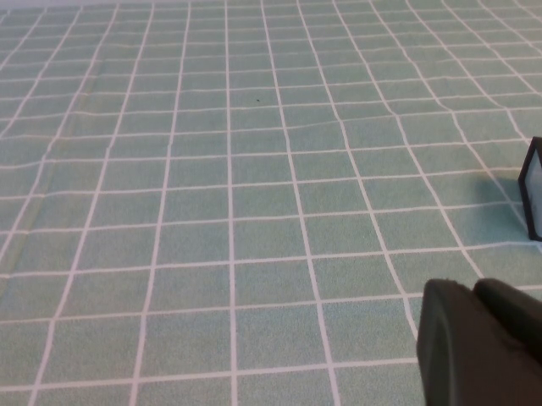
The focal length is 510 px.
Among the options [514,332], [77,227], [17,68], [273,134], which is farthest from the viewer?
[17,68]

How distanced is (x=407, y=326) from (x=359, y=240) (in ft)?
0.235

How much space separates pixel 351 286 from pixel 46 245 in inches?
7.85

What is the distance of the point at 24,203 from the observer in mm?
374

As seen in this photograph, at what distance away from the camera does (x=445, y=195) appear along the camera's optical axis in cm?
37.2

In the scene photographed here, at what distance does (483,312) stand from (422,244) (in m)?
0.248

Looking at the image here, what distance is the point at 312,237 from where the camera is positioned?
340mm

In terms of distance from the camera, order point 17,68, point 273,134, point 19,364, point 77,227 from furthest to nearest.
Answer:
point 17,68, point 273,134, point 77,227, point 19,364

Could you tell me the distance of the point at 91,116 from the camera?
47.6 centimetres

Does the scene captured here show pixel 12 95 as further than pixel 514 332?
Yes

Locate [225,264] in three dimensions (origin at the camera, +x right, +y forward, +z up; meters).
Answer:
(-0.026, 0.322, -0.034)

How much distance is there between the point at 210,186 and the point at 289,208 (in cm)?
6.5

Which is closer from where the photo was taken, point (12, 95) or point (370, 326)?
point (370, 326)

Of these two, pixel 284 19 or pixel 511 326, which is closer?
pixel 511 326

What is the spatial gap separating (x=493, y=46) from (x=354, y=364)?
465 millimetres

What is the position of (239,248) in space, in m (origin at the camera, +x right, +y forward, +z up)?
(-0.018, 0.334, -0.025)

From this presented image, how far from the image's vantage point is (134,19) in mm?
684

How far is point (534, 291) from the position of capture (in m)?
0.300

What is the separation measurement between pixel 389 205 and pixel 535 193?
0.306 ft

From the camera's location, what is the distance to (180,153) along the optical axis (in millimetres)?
424

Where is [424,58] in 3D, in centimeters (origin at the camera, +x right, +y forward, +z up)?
(17.2, 56.3, 16.6)

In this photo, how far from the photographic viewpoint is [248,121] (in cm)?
46.3

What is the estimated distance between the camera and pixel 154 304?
11.74 inches
